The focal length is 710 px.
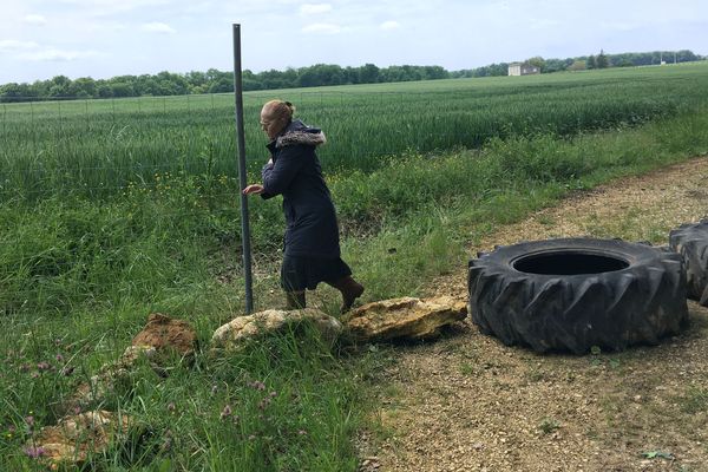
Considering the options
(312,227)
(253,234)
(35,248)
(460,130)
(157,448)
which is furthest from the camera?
(460,130)

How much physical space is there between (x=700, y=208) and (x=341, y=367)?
18.3 feet

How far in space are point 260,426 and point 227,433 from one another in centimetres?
16

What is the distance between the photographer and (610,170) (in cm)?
1046

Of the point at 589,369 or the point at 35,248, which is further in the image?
the point at 35,248

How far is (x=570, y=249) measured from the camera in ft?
16.3

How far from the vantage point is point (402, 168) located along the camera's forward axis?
30.7 ft

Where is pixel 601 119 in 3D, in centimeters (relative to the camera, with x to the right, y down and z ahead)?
(558, -262, 1609)

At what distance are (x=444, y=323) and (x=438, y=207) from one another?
4.02 meters

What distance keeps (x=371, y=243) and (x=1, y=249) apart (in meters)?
3.29

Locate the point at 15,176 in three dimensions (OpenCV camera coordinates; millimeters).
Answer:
(-3545, -625, 7477)

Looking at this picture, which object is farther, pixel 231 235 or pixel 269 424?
pixel 231 235

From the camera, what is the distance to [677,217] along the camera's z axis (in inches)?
289

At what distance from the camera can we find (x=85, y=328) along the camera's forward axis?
4707 millimetres

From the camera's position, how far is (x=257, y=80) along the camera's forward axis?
123 ft

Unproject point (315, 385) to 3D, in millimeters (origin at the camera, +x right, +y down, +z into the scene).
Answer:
(-204, 795, 3799)

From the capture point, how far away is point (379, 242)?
22.9 feet

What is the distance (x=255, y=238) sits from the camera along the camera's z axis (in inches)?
285

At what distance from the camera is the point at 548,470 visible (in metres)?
2.96

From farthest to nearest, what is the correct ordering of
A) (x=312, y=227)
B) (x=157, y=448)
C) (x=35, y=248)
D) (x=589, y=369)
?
(x=35, y=248)
(x=312, y=227)
(x=589, y=369)
(x=157, y=448)

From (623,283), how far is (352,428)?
5.82ft

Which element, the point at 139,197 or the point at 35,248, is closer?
the point at 35,248

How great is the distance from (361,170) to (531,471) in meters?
7.25
